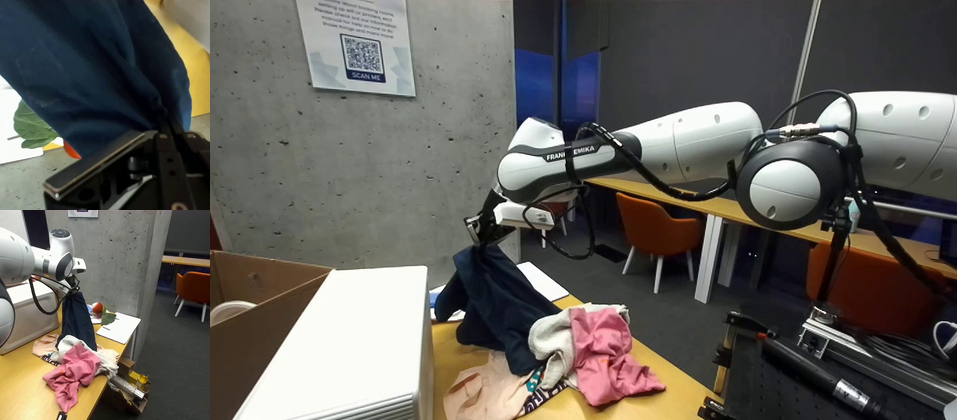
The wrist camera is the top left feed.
[INFO] camera-to-point (20, 102) distance (cm): 47
[INFO] range point (177, 160) to point (150, 199) (cm): 2
[INFO] point (177, 160) camera distance (cm): 9
[INFO] camera-nearest of point (150, 199) and point (204, 115): point (150, 199)
[INFO] distance from camera to point (174, 29) (cm): 42
[INFO] viewer distance to point (12, 132) (cm): 52
[INFO] viewer distance to point (163, 149) (cm): 11
